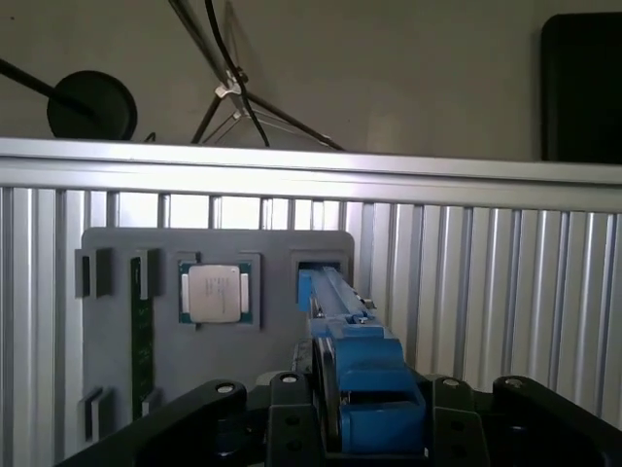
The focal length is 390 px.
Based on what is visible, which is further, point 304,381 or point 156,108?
point 156,108

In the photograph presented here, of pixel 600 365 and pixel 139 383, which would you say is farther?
pixel 600 365

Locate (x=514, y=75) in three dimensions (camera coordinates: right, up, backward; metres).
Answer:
(0.640, 0.512, -1.196)

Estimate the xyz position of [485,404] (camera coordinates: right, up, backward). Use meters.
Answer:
(0.051, -0.049, -0.112)

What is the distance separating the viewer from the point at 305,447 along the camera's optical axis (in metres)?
0.079

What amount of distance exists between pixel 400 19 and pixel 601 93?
0.619 m

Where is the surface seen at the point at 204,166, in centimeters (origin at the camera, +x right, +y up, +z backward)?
(-8.6, 5.8, -31.2)

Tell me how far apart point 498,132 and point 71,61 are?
1.320 meters

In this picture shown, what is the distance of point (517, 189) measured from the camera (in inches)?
12.76

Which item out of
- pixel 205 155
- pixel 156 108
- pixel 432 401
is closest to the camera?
pixel 432 401

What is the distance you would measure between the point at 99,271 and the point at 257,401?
0.223 metres

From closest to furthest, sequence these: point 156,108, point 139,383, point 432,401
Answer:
point 432,401 → point 139,383 → point 156,108

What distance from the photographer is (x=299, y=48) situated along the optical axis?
46.92 inches

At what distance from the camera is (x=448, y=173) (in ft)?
1.050

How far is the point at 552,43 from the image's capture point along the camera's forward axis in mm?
1093

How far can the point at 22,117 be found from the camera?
112.6cm

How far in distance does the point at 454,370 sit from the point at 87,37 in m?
1.362

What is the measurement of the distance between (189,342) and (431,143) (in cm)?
106.7

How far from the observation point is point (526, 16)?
1.214m

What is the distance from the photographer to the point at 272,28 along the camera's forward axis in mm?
1193

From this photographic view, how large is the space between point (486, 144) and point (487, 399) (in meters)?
1.224

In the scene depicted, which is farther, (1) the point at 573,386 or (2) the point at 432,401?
(1) the point at 573,386

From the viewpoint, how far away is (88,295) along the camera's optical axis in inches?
11.00
